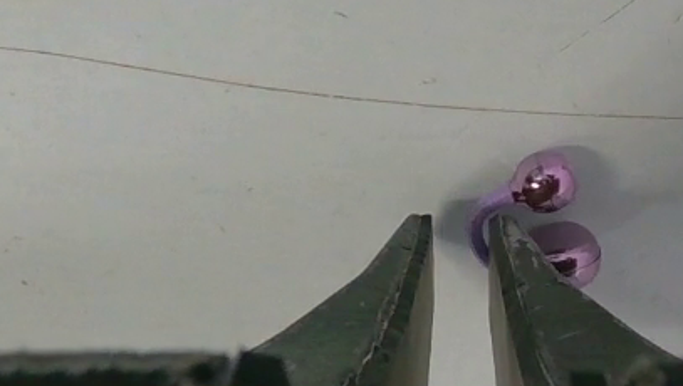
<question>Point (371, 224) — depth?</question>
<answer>Approx. 156 mm.</answer>
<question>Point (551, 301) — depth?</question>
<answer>Approx. 93 mm.</answer>
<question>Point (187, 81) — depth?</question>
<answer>Approx. 141 mm.</answer>
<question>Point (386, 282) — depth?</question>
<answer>Approx. 104 mm.</answer>
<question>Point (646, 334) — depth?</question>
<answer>Approx. 169 mm.</answer>
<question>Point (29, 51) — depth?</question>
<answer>Approx. 140 mm.</answer>
